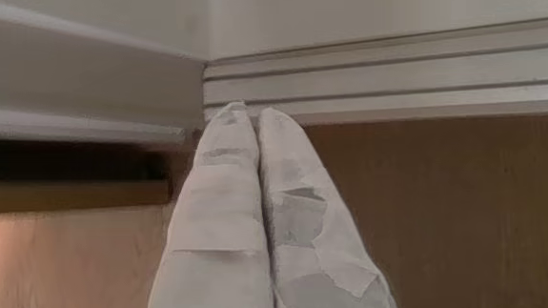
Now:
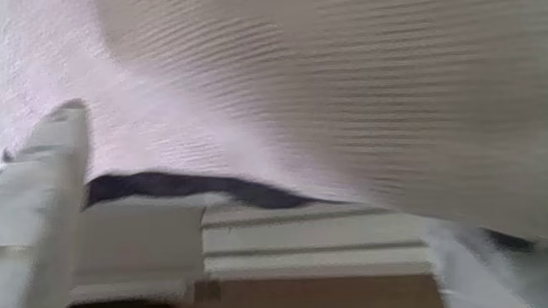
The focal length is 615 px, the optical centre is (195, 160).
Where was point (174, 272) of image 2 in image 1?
[177, 119]
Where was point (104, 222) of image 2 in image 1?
[123, 62]
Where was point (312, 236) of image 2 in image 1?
[313, 86]
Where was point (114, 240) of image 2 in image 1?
[131, 81]
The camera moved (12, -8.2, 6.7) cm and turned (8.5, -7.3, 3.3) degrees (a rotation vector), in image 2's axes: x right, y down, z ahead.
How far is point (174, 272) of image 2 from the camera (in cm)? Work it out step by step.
In image 1: (177, 119)
Lens distortion: small
Without the rotation = (177, 119) rotated by (-8.5, 7.3, -3.3) degrees = (256, 209)
Disparity in x = 256 - 174 = 82 px
Pixels from centre = 256 - 195 = 61 px
Depth = (focal length * move right - pixels from centre * move ahead) / disparity = (615 * 12 - 61 * 6.7) / 82 = (7380 - 408.7) / 82 = 6971.3 / 82 = 85.0 cm
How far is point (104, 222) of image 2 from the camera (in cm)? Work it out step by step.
In image 1: (123, 62)
Lens distortion: small
Without the rotation = (123, 62) rotated by (-8.5, 7.3, -3.3) degrees = (199, 156)
Disparity in x = 199 - 104 = 95 px
Pixels from centre = 199 - 195 = 4 px
Depth = (focal length * move right - pixels from centre * move ahead) / disparity = (615 * 12 - 4 * 6.7) / 95 = (7380 - 26.8) / 95 = 7353.2 / 95 = 77.4 cm
